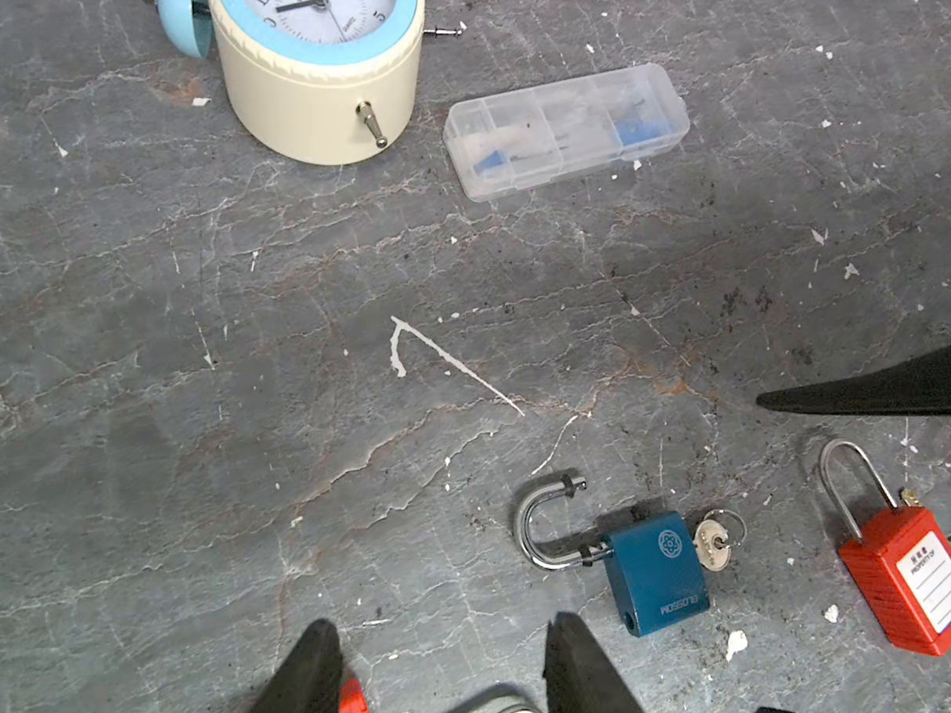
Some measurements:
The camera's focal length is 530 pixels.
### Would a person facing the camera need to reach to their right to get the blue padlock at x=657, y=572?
No

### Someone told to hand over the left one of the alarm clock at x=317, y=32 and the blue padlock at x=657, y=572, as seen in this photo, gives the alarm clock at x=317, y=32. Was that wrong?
No

